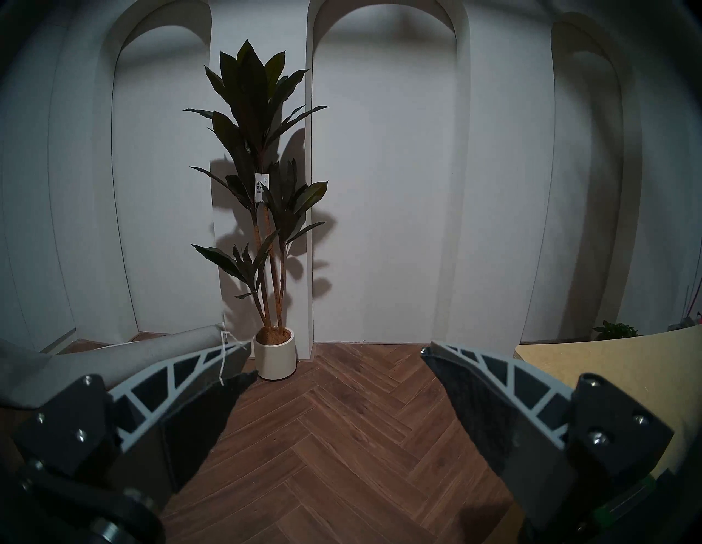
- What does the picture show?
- A robot gripper's two jaws are in front of a white wall with arched recesses, with a tall potted plant standing on a brown herringbone floor.
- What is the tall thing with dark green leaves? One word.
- Plant
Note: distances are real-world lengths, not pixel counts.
- Quick check: how far is the spot at pixel x=325, y=233 from the spot at pixel x=498, y=227?
- ~0.95 meters
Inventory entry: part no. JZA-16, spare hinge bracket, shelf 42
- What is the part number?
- JZA-16
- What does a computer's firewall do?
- Filters network traffic
- What is the distance between the spot at pixel x=424, y=430 and the potted plant at x=266, y=213, measured point to point?
- ~1.18 meters
- Figure out whether the spot at pixel x=239, y=505 or the spot at pixel x=466, y=121 is nearer the camera.
- The spot at pixel x=239, y=505
- Work out how far the potted plant at x=266, y=213 is from the camera's viewpoint.
- ~1.21 meters
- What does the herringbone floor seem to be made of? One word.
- Wood
